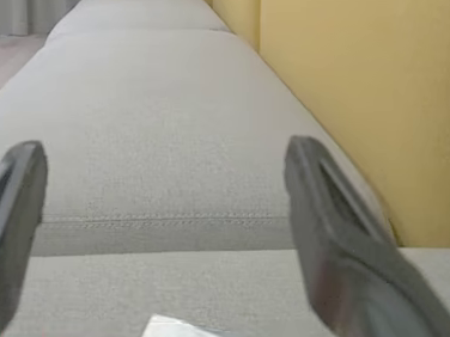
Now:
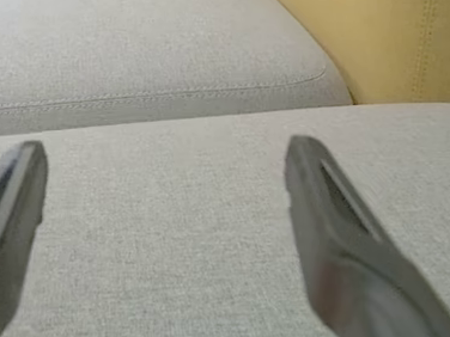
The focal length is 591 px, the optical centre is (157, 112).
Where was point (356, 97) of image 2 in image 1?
[398, 231]
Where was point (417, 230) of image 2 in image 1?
out of view
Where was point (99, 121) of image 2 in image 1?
[137, 242]
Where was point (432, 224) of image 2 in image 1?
out of view
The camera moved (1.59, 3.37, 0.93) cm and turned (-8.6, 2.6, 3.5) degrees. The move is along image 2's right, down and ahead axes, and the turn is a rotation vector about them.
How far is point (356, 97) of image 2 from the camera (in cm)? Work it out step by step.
Match in image 1: (398, 231)
Lens distortion: small
With the camera's turn undone = (398, 231) rotated by (8.6, -2.6, -3.5) degrees = (367, 126)
Parallax in y = 126 - 97 = 29 px
Pixels from centre = 126 - 112 = 14 px
Depth = (focal length * move down - pixels from centre * move ahead) / parallax = (591 * 3.37 - 14 * 0.93) / 29 = (1991.67 - 13.02) / 29 = 1978.65 / 29 = 68.2 cm
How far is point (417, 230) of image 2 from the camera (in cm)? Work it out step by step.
Match in image 1: out of view, so can't triangulate
Depth by eye ≈ 30.7 cm
